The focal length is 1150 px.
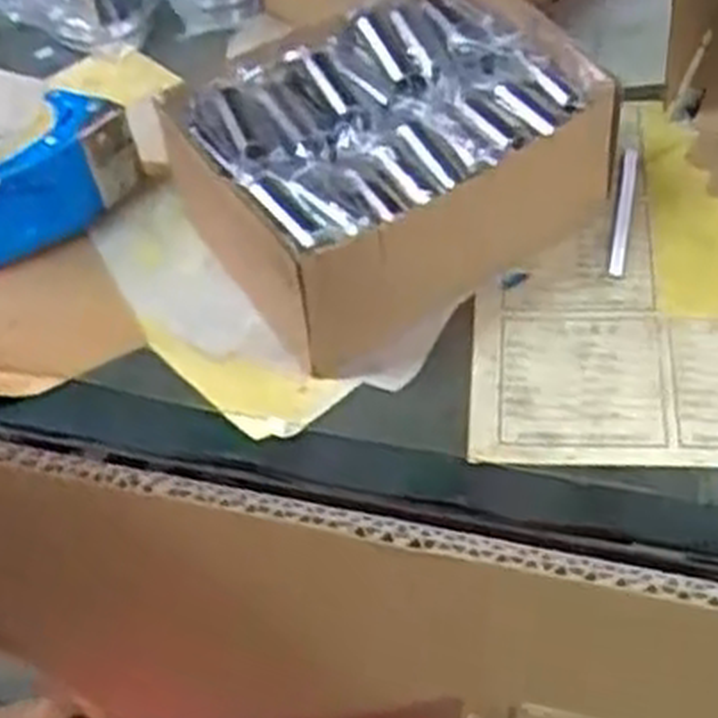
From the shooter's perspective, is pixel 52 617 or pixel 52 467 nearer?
pixel 52 467

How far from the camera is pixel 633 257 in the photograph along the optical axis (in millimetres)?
604

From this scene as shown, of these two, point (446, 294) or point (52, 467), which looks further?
point (446, 294)

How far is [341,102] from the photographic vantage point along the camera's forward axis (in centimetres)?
58.9

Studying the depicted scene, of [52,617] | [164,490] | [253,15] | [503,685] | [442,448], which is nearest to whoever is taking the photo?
[164,490]

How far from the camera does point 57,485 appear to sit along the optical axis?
329 millimetres

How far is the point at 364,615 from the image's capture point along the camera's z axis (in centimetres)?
33.7

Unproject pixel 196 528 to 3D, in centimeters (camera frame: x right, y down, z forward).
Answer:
(-4.5, 4.7, 32.5)

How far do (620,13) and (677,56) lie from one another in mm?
66

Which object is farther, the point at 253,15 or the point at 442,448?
the point at 253,15

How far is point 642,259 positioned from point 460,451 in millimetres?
156

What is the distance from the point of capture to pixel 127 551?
35.2cm

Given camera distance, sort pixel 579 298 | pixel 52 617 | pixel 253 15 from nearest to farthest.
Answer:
pixel 52 617, pixel 579 298, pixel 253 15

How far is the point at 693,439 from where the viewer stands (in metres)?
0.529

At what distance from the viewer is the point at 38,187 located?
2.026 ft

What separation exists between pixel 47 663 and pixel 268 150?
0.259m

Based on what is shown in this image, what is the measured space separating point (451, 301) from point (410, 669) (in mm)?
262

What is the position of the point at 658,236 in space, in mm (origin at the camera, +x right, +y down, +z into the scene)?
(160, -66, 606)

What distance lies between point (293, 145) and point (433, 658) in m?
0.286

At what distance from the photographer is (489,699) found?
0.364 m

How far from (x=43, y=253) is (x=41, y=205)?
32mm

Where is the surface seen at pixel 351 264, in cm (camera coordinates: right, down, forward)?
(-0.3, -4.3, 52.2)

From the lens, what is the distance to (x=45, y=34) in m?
0.773
